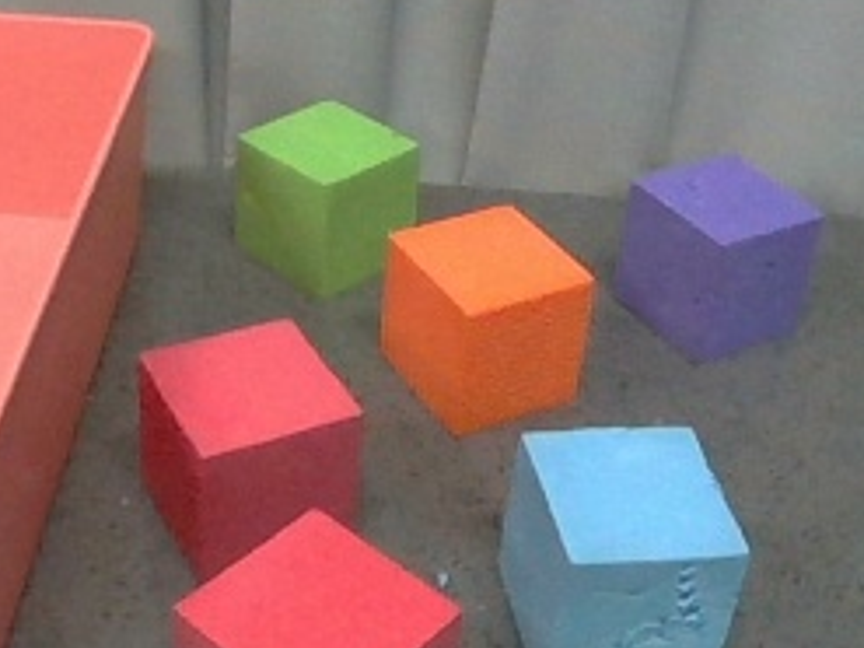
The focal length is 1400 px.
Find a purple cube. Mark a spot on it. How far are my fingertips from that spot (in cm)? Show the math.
Where the fingertips would meet: at (489, 565), depth: about 10.2 cm
Purple cube: at (718, 239), depth: about 58.0 cm
Ahead = object depth - fingertip depth = 58.0 - 10.2 = 47.8 cm
Right of the fingertips: about 14.4 cm
Down from the fingertips: about -4.8 cm
Total distance = sqrt(ahead^2 + right^2 + down^2) = sqrt(47.8^2 + 14.4^2 + (-4.8)^2) = 50.2 cm
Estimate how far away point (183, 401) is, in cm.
47.0
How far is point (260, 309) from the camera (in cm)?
62.4
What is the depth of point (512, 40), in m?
0.680
